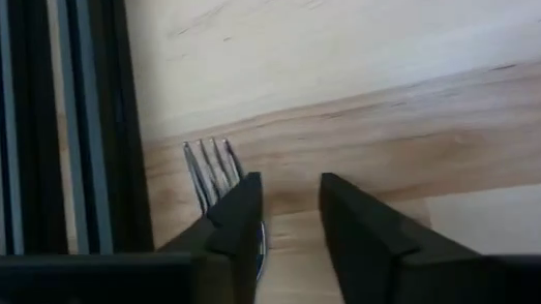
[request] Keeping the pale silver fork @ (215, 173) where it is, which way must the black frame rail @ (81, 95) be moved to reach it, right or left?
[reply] Right.
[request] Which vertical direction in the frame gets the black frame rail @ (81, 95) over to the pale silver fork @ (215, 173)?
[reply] Down.
